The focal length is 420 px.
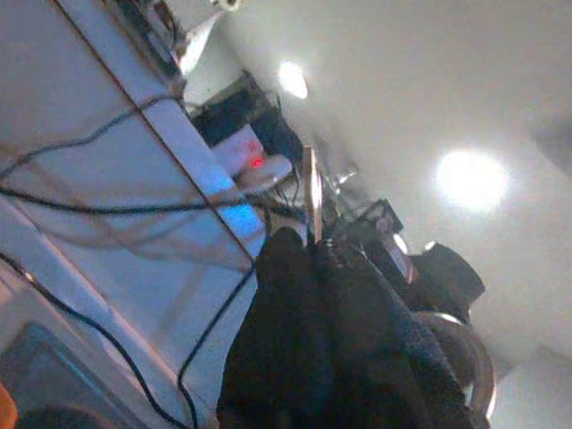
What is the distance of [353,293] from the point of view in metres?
0.070

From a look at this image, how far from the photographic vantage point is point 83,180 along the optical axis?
423 millimetres

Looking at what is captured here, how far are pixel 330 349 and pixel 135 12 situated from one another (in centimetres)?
41.5

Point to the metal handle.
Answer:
(312,192)

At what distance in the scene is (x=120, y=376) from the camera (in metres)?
0.442

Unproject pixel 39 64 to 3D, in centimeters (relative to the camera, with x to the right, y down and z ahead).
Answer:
(-23.5, -14.3, 39.3)

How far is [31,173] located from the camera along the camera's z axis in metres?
0.413

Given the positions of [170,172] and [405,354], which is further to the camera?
[170,172]

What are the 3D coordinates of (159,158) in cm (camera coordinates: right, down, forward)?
(-13.2, -5.8, 43.4)

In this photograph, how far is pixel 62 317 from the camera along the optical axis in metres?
0.414

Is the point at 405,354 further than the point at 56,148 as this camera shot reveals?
No

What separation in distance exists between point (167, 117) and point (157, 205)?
9.2cm

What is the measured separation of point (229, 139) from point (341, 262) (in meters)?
0.447

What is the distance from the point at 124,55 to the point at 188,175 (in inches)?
5.24

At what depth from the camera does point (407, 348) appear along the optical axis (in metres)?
0.063

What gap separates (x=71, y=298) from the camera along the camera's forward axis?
0.444 meters

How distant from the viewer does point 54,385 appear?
1.122ft

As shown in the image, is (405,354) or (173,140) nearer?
(405,354)
